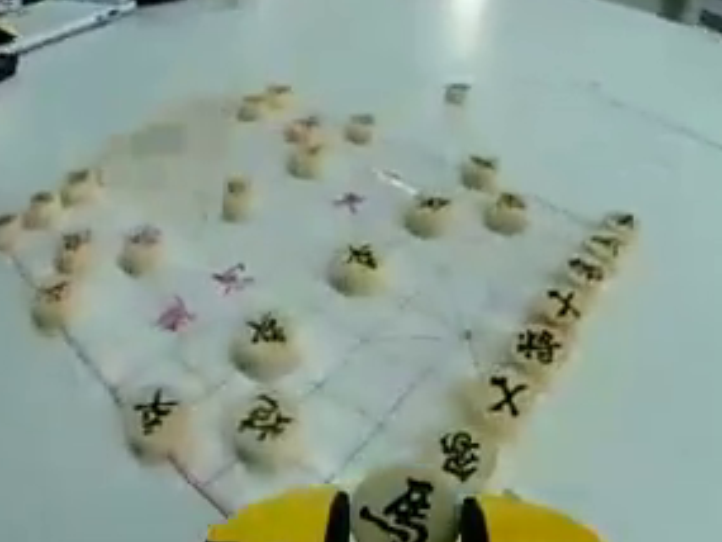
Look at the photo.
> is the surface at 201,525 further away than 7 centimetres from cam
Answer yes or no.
yes
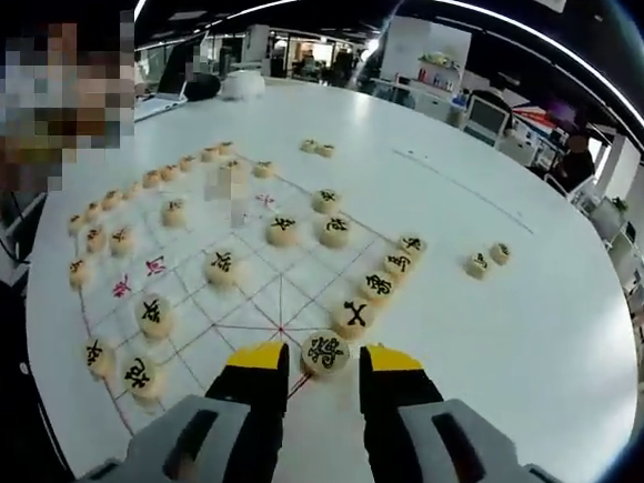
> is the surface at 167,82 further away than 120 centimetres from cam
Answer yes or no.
no
